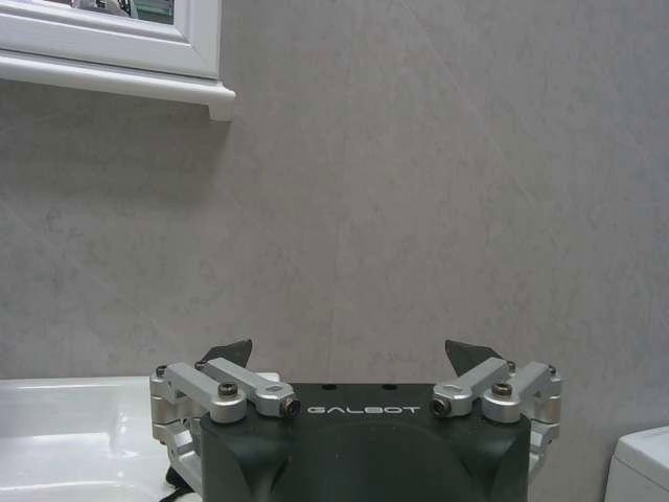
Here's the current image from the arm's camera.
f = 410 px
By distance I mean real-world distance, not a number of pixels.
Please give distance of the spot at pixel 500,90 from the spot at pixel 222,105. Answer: 0.43 m.
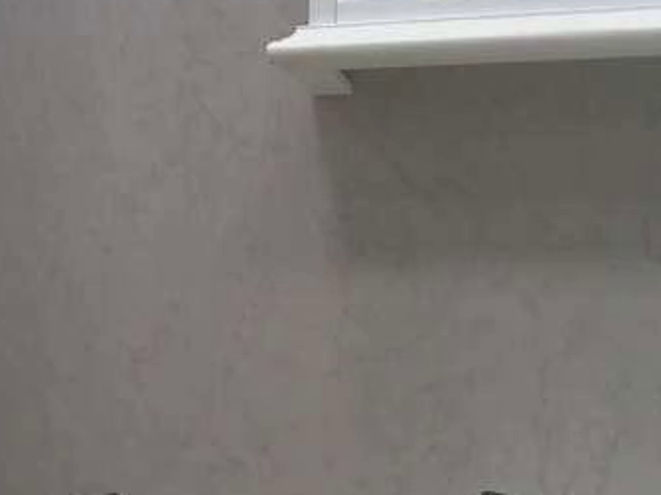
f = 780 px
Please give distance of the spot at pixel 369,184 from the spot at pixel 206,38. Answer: 0.18 m.
